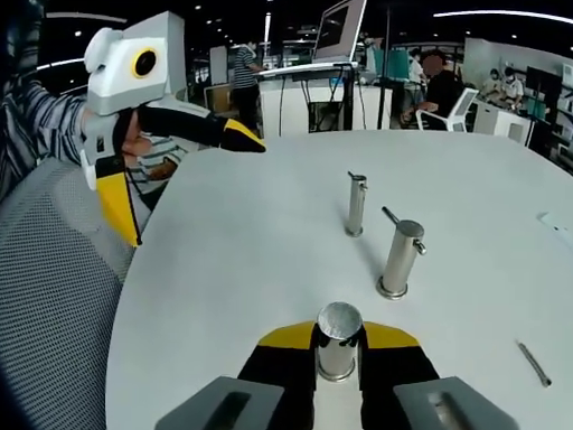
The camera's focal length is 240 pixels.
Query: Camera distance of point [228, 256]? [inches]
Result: Roughly 8.8in from the viewpoint.
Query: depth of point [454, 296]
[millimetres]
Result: Looks like 153mm.
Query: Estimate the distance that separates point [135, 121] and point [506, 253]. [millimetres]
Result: About 410mm, straight-line.
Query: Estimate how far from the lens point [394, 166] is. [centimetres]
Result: Maybe 36.7cm.
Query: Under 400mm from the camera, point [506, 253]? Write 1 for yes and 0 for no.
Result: 1
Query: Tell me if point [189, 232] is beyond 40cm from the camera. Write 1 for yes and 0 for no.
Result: 0
